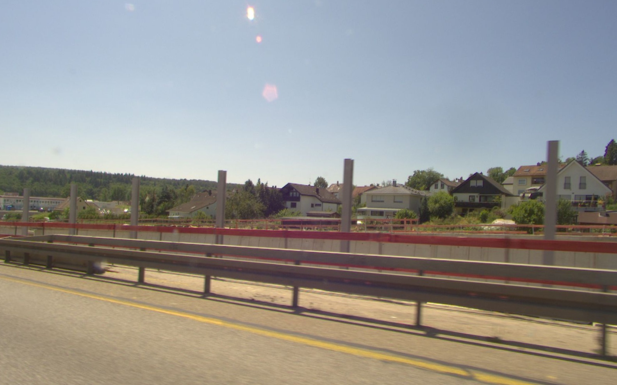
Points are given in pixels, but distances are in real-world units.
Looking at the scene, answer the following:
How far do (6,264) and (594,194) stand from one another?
260 feet

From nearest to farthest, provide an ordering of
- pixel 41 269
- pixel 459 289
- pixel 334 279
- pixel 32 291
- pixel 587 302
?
pixel 32 291
pixel 41 269
pixel 587 302
pixel 459 289
pixel 334 279

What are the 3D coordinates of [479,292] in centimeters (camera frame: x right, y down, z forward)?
(1246, 705, 2825)

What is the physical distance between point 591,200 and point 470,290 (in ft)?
173

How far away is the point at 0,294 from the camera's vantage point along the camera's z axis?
664 cm

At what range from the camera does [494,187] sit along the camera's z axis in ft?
245

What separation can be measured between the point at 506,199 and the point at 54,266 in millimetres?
80928

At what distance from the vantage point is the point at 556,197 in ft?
28.5

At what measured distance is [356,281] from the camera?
33075 millimetres

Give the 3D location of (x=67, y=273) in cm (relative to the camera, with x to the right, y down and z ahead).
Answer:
(-592, 191, 913)

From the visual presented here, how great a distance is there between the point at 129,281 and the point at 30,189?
18.2 meters

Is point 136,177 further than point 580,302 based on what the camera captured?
No

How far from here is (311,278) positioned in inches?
1389

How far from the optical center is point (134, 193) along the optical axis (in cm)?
1628

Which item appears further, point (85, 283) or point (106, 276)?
point (106, 276)

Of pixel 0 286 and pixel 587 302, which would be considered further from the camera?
pixel 587 302

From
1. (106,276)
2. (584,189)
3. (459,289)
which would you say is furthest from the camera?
(584,189)

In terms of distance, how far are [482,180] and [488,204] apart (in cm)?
512

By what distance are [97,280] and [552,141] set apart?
10.6 m

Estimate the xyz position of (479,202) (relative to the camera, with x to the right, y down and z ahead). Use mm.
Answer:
(33342, 1936, 76212)

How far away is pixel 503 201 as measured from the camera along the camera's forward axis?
75.4 m

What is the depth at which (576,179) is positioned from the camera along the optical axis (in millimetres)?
67960

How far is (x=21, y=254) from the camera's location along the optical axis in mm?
11477
